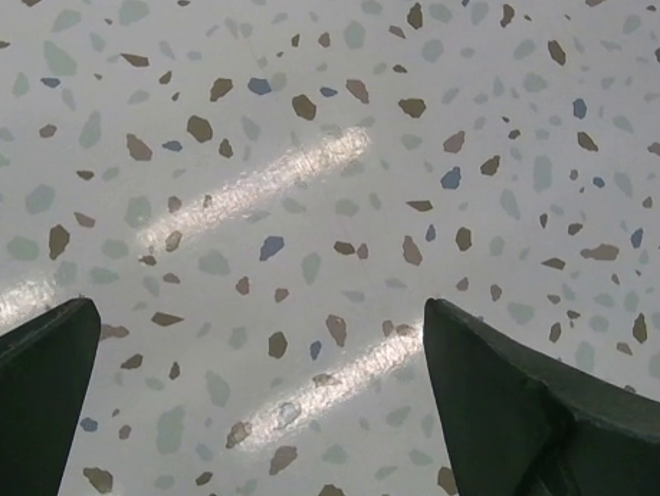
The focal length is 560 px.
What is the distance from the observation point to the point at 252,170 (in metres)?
0.36

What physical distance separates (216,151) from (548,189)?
0.24 metres

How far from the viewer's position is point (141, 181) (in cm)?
33.8

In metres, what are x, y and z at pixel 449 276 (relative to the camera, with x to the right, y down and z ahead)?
(0.079, 0.019, 0.383)

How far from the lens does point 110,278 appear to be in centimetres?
32.7

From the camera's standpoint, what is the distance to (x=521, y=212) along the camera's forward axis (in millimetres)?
402

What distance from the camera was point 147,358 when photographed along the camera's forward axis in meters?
0.33

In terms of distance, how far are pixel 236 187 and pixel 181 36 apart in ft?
0.35

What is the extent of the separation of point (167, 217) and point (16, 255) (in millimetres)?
90

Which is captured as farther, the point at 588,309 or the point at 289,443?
the point at 588,309

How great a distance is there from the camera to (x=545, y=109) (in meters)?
0.42

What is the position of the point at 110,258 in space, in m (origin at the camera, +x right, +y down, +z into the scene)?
(-0.132, 0.006, 0.328)

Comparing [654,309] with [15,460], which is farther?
[654,309]

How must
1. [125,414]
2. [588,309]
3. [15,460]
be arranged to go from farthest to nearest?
[588,309] → [125,414] → [15,460]

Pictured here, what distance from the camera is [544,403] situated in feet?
0.28

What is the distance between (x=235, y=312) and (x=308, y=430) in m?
0.09

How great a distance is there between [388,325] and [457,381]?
246mm

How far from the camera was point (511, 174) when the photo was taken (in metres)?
0.40

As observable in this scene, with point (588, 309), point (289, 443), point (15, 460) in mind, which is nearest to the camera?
point (15, 460)

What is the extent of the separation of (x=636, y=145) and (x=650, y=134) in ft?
0.06

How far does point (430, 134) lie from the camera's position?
391 mm

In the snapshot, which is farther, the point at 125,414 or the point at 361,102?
the point at 361,102

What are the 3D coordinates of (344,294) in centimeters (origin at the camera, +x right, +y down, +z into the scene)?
(0.9, 2.9, 36.3)
